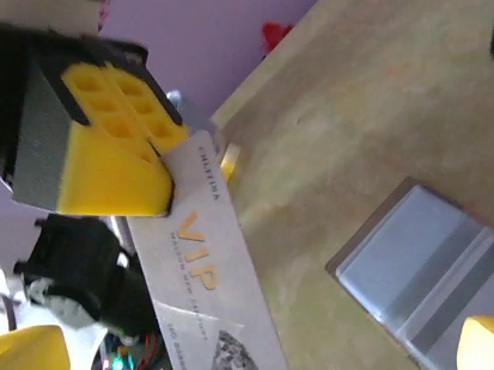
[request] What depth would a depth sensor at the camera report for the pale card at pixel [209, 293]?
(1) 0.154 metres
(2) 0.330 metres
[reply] (1)
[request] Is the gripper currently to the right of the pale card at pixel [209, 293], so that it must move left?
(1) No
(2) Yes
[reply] (2)
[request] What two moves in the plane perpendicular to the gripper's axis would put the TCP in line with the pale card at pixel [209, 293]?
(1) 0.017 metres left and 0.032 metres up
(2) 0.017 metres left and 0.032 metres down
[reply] (2)
